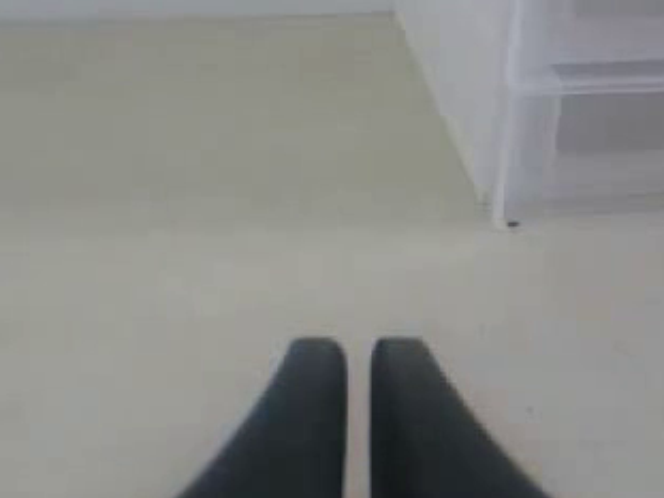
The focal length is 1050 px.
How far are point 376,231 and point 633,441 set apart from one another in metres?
0.155

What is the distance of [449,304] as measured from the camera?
445 millimetres

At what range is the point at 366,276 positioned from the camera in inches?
18.12

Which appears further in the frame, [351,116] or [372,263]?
[351,116]

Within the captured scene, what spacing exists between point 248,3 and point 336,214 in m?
0.235

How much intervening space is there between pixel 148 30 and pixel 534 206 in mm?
294

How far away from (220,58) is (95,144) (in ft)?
0.387

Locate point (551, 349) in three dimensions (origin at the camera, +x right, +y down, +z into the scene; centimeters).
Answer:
(8.9, 4.0, 42.4)

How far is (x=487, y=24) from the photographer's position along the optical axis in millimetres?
469

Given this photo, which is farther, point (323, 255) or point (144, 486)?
point (323, 255)

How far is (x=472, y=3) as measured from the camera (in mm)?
491

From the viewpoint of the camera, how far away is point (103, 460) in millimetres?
374

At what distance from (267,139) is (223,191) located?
0.053 meters

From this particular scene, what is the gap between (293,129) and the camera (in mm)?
563

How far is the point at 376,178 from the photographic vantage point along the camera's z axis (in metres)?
0.524

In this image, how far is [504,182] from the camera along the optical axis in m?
0.481

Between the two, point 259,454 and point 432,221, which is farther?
point 432,221

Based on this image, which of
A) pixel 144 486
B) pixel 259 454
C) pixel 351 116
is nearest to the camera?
pixel 259 454

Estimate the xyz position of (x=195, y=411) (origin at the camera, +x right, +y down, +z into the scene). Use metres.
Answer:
(-0.050, 0.059, 0.394)

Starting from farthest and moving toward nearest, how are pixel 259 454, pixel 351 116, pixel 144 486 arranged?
pixel 351 116 > pixel 144 486 > pixel 259 454

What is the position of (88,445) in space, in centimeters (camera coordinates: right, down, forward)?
(-8.5, 6.9, 38.1)

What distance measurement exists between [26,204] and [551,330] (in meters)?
0.250

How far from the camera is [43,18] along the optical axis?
0.666 meters
